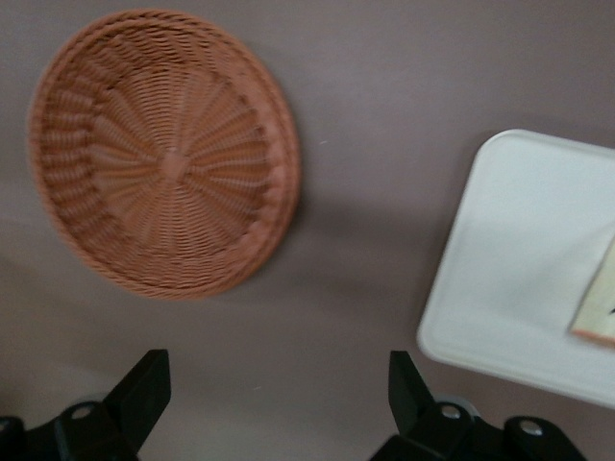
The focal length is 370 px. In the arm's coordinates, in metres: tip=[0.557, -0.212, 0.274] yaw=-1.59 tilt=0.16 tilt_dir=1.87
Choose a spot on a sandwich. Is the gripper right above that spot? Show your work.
Sandwich: at (598, 312)
Where the gripper would land: (334, 230)
Gap right in the image: about 0.288 m
Gap up in the image: about -0.087 m
Image right, in the arm's axes = (cos(yaw), sin(yaw)) = (cos(-1.59), sin(-1.59)) = (-0.019, -1.000)
Image up, in the arm's axes = (-sin(yaw), cos(yaw)) = (1.000, -0.019)
Move = gap right * image right + gap up * image up = 0.288 * (-0.019, -1.000) + (-0.087) * (1.000, -0.019) = (-0.092, -0.286) m
Goal = tip + move = (0.557, -0.212) + (-0.092, -0.286) = (0.465, -0.498) m
Distance to move = sqrt((-0.092)^2 + (-0.286)^2) = 0.300 m
Lined up (within 0.02 m)? 0.300 >= 0.02, so no
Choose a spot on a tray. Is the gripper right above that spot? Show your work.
Tray: at (519, 270)
Where the gripper would land: (334, 230)
Gap right in the image: about 0.202 m
Gap up in the image: about -0.041 m
Image right, in the arm's axes = (cos(yaw), sin(yaw)) = (cos(-1.59), sin(-1.59)) = (-0.019, -1.000)
Image up, in the arm's axes = (-sin(yaw), cos(yaw)) = (1.000, -0.019)
Move = gap right * image right + gap up * image up = 0.202 * (-0.019, -1.000) + (-0.041) * (1.000, -0.019) = (-0.045, -0.201) m
Goal = tip + move = (0.557, -0.212) + (-0.045, -0.201) = (0.512, -0.413) m
Distance to move = sqrt((-0.045)^2 + (-0.201)^2) = 0.206 m
Lined up (within 0.02 m)? 0.206 >= 0.02, so no
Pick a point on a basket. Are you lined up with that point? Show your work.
Basket: at (162, 155)
Where the gripper would land: (334, 230)
Gap right in the image: about -0.194 m
Gap up in the image: about 0.087 m
Image right, in the arm's axes = (cos(yaw), sin(yaw)) = (cos(-1.59), sin(-1.59)) = (-0.019, -1.000)
Image up, in the arm's axes = (-sin(yaw), cos(yaw)) = (1.000, -0.019)
Move = gap right * image right + gap up * image up = -0.194 * (-0.019, -1.000) + 0.087 * (1.000, -0.019) = (0.091, 0.192) m
Goal = tip + move = (0.557, -0.212) + (0.091, 0.192) = (0.648, -0.020) m
Distance to move = sqrt(0.091^2 + 0.192^2) = 0.212 m
Lined up (within 0.02 m)? 0.212 >= 0.02, so no
